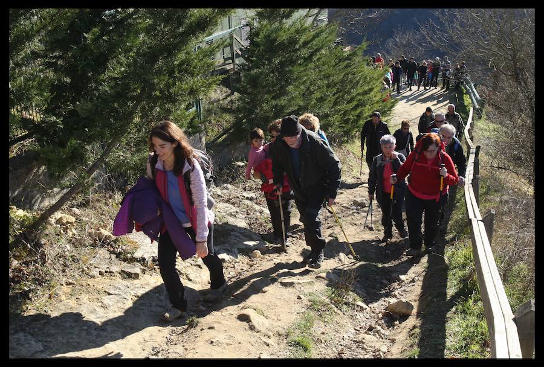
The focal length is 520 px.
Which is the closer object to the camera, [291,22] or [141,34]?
[141,34]

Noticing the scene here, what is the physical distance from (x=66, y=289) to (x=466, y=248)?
539cm

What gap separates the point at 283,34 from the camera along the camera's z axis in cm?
1141

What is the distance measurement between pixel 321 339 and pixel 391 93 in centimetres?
2747

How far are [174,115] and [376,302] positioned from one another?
151 inches

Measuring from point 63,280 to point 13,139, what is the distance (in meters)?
1.88

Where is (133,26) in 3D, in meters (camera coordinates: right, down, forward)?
(-1.73, -1.97, 6.48)

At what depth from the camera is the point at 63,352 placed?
4.55 meters

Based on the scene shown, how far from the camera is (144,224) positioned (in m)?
5.05

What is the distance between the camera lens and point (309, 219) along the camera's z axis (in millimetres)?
6738

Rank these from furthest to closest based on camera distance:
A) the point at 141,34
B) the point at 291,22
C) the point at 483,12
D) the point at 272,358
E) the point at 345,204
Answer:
the point at 483,12
the point at 291,22
the point at 345,204
the point at 141,34
the point at 272,358

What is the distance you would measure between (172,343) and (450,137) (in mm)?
5774

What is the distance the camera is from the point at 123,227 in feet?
16.5

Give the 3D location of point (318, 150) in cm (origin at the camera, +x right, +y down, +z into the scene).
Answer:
(59, -42, 654)

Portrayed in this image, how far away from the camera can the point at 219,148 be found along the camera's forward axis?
1113 cm

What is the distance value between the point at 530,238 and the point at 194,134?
21.6 feet

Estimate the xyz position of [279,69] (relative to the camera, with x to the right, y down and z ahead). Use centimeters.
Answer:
(17, -259, 1173)

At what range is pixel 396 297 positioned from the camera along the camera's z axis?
6.62 meters

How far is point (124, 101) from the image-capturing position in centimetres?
648

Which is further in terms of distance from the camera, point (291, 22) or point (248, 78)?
point (291, 22)

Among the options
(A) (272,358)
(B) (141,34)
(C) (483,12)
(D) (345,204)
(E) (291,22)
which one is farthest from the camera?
(C) (483,12)

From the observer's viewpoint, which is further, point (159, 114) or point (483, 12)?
point (483, 12)

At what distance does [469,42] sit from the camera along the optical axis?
21078 mm
